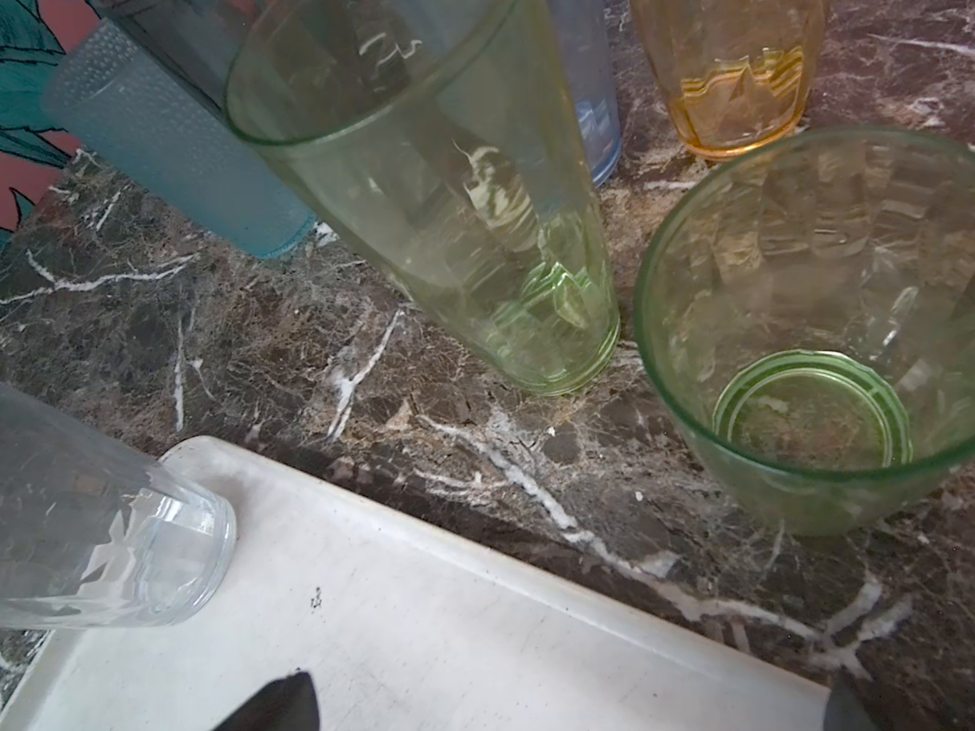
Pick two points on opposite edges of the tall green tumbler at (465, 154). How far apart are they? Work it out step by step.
True size ≈ 7.4 cm
Opposite edges: (303, 197), (578, 125)
Size in pixels = √((578 − 303)² + (197 − 125)²) = 284 px
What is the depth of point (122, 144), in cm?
26.4
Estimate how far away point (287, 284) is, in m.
0.33
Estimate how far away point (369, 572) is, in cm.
22.6
